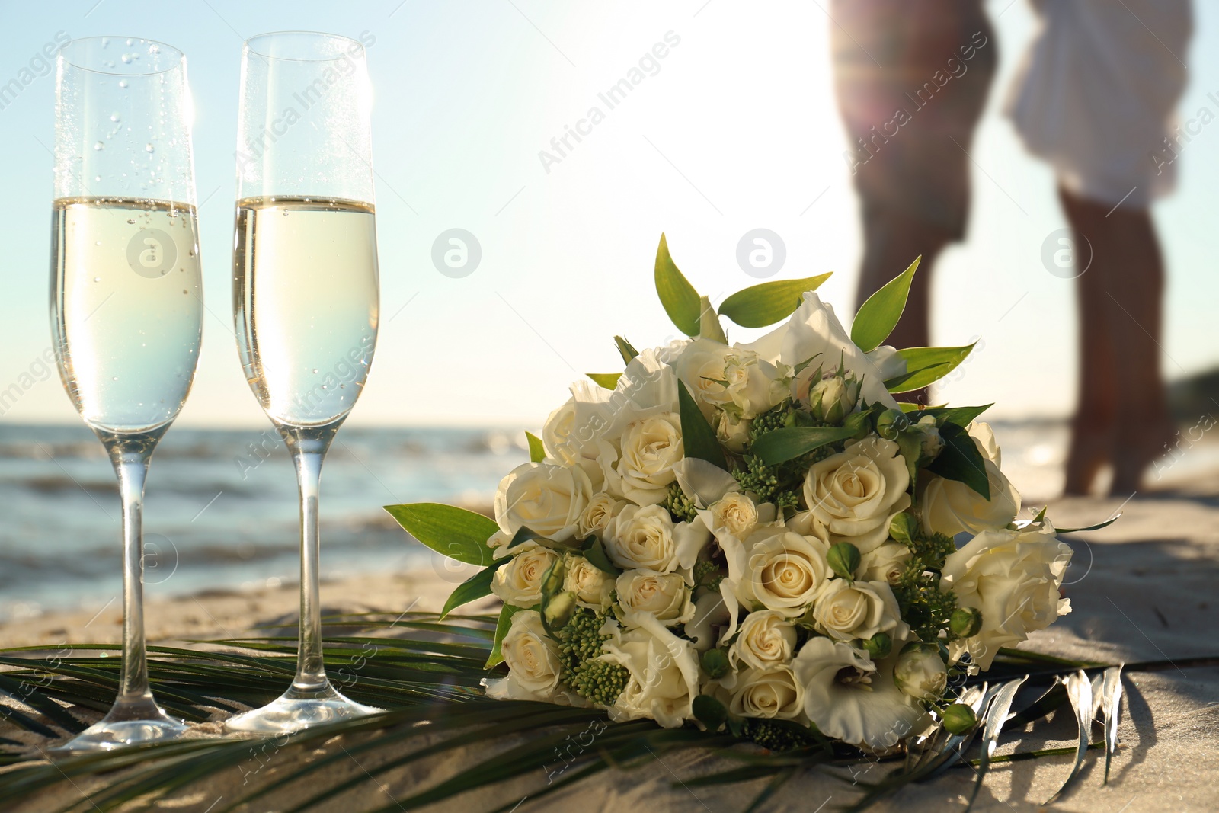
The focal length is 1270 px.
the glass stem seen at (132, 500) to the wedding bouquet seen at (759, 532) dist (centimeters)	20.2
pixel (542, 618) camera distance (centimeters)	42.6
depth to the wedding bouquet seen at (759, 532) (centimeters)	41.2
